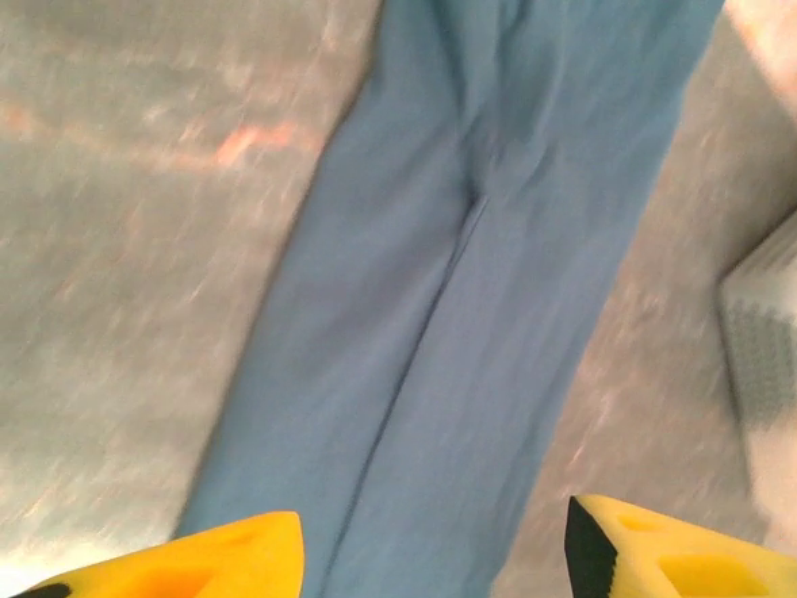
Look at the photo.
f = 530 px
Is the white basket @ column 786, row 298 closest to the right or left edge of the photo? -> right
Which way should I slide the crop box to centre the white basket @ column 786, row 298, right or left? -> right
